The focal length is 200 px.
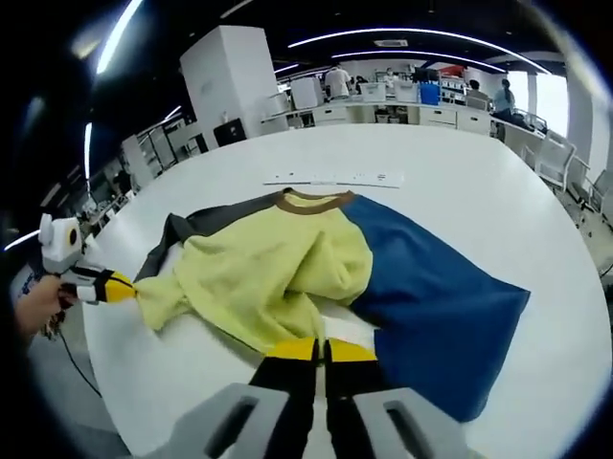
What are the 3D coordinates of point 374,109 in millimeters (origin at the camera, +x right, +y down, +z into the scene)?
(1256, -3001, 3587)

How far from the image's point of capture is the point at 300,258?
17.5 centimetres

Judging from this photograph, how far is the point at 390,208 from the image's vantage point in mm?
269

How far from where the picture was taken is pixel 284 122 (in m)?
2.614

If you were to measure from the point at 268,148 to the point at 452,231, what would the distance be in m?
0.699

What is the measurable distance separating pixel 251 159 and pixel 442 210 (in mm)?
621

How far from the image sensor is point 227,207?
38.2 centimetres

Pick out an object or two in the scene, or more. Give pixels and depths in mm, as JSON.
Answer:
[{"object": "blue sleeve", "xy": [430, 296], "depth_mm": 163}, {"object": "thin white strip", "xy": [330, 179], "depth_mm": 382}]

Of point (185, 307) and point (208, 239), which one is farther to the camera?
point (208, 239)

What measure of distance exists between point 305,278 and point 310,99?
2.374 meters

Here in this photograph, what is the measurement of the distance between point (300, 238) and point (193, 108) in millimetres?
3487

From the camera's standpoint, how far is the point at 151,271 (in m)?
0.280

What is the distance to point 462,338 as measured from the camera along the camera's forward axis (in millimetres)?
114

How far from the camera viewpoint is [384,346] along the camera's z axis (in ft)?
0.464

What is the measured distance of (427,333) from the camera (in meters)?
0.132

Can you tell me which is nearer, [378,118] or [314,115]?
[314,115]

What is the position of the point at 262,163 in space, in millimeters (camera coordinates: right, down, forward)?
(-166, -246, 559)

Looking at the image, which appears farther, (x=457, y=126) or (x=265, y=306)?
(x=457, y=126)
